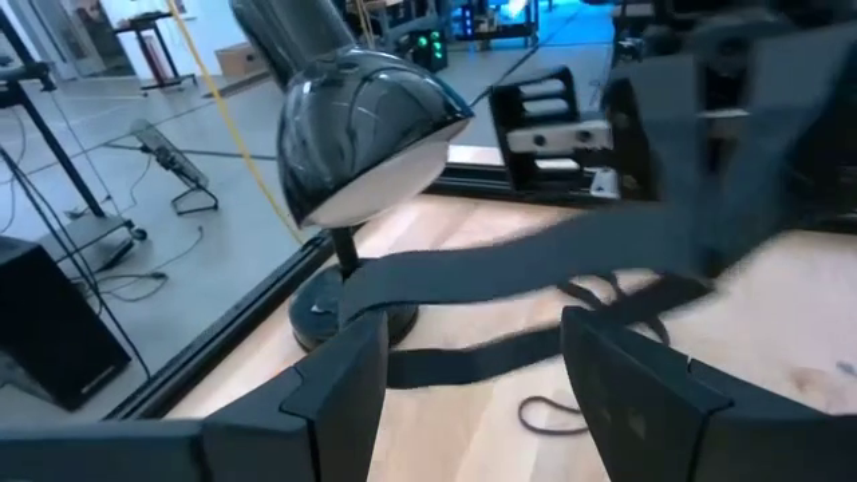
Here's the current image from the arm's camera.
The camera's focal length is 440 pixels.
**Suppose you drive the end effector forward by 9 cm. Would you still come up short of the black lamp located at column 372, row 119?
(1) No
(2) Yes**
(2) Yes

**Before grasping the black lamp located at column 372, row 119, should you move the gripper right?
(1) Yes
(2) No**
(2) No

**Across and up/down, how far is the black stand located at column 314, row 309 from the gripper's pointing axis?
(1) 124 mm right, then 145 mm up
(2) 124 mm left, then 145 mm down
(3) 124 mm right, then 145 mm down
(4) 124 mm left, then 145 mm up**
(2) 124 mm left, then 145 mm down

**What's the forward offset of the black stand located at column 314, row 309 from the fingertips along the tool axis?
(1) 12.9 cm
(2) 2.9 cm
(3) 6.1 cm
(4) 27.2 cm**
(4) 27.2 cm

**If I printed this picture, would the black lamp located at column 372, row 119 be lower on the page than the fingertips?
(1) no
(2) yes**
(1) no

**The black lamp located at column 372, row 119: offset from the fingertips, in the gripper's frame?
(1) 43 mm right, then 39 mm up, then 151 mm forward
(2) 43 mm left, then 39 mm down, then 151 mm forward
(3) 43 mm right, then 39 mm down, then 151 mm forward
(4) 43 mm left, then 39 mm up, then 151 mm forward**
(4) 43 mm left, then 39 mm up, then 151 mm forward

